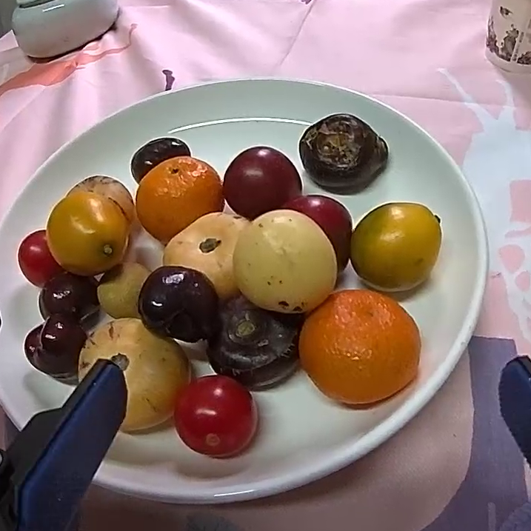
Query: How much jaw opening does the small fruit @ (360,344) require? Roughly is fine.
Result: 4 centimeters
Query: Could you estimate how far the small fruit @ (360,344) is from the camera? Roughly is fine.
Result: The camera is 15 centimeters from the small fruit @ (360,344).
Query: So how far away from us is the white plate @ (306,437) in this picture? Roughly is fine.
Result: 16 centimeters.
